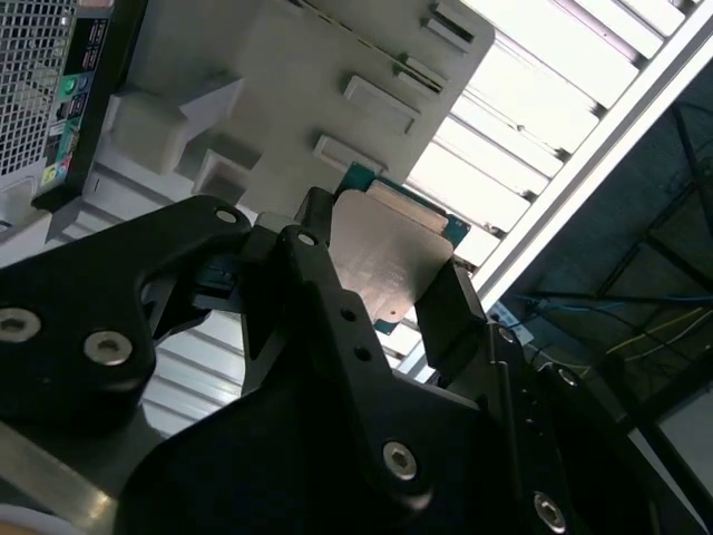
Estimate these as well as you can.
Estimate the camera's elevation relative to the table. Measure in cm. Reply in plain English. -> The camera is at 34.2 cm.
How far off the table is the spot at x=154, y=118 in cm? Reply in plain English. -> Its height is 13.8 cm.
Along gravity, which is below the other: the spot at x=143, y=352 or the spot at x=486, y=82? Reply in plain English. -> The spot at x=486, y=82 is lower.
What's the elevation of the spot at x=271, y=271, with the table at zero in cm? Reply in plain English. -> Its height is 25.2 cm.
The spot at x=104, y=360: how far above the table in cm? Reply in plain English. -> Its height is 29.7 cm.
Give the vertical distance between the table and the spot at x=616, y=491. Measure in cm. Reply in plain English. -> It's 29.1 cm up.
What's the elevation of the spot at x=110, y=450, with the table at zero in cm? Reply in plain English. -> Its height is 30.5 cm.
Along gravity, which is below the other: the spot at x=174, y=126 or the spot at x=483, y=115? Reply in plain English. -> The spot at x=483, y=115 is lower.
